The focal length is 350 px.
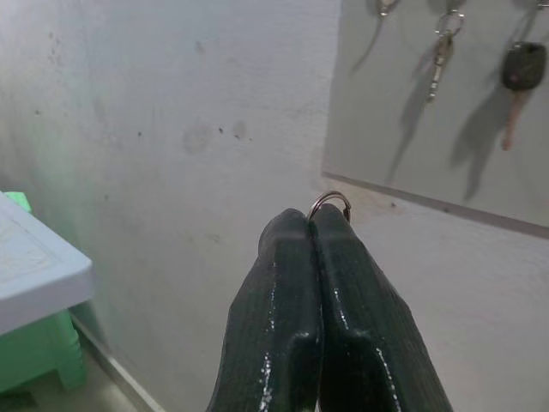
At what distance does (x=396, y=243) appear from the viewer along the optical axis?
373 mm

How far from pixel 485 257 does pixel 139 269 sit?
71.9cm

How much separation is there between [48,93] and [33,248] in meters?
0.617

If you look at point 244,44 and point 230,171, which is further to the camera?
point 230,171

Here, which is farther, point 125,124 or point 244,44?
point 125,124

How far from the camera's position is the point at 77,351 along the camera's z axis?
3.496 feet

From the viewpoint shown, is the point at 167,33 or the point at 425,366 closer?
the point at 425,366

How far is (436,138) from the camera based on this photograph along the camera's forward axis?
31.6cm

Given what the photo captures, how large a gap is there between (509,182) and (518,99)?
0.067m

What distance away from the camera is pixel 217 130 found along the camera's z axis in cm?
51.7

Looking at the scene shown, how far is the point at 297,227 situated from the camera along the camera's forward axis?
0.270 ft

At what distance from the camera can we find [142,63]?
601mm

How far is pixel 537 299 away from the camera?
11.75 inches

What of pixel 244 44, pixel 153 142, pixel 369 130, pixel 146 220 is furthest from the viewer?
pixel 146 220

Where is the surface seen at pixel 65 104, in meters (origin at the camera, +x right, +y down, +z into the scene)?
(-0.524, -0.247, 0.860)

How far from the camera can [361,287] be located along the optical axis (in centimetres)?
6.4

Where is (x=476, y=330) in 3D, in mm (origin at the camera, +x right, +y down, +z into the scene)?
(199, 125, 339)

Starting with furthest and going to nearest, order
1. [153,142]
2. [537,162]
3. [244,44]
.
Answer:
[153,142] > [244,44] > [537,162]

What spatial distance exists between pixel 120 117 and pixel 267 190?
0.405 meters

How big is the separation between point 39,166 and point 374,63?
1.086 metres

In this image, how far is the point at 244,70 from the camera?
1.499 ft

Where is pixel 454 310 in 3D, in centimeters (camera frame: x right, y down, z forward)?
(18.2, 10.9, 34.9)

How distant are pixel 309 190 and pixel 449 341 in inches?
8.87
